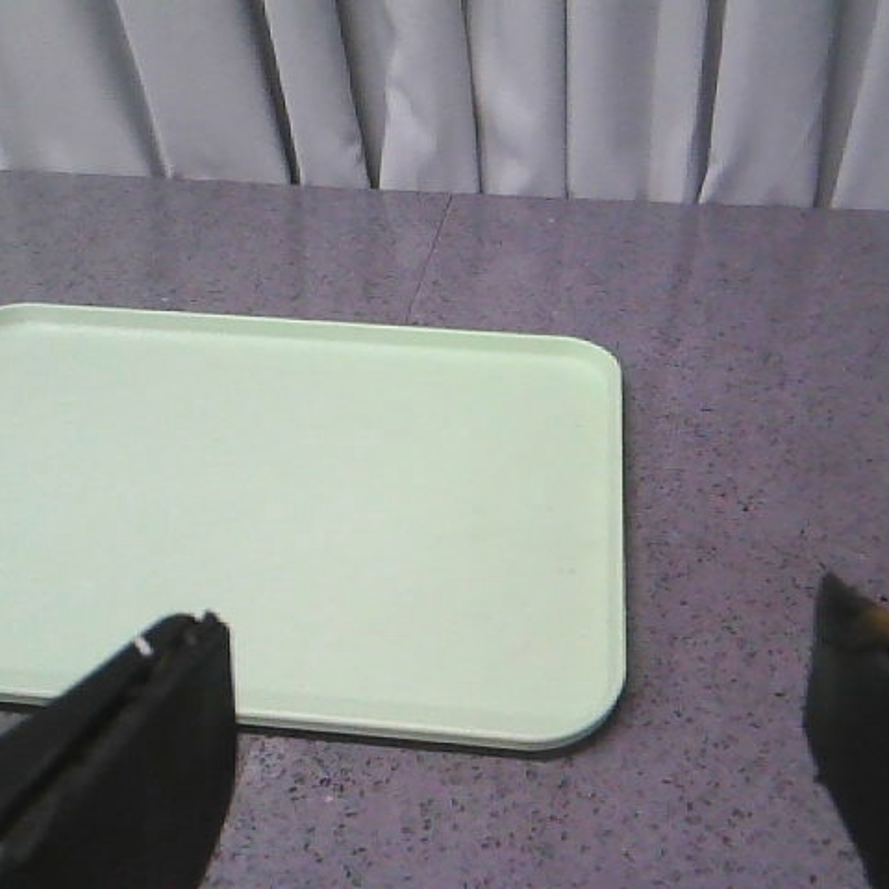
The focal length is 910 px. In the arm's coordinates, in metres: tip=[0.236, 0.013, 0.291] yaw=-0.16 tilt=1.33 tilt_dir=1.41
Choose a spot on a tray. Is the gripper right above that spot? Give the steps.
Tray: at (388, 500)
Going straight down, the gripper lands: below the image
Offset right in the image ≈ -0.058 m
Offset up in the image ≈ 0.244 m
Image right, in the arm's axes = (cos(yaw), sin(yaw)) = (cos(-0.16), sin(-0.16)) = (0.987, -0.159)
Image up, in the arm's axes = (-sin(yaw), cos(yaw)) = (0.159, 0.987)
Move = offset right × image right + offset up × image up = -0.058 × (0.987, -0.159) + 0.244 × (0.159, 0.987) = (-0.018, 0.250) m
Target = tip + move = (0.236, 0.013) + (-0.018, 0.250) = (0.218, 0.263) m
Distance to move = √((-0.018)² + 0.250²) = 0.251 m
Lined up (within 0.02 m)? 0.251 ≥ 0.02, so no
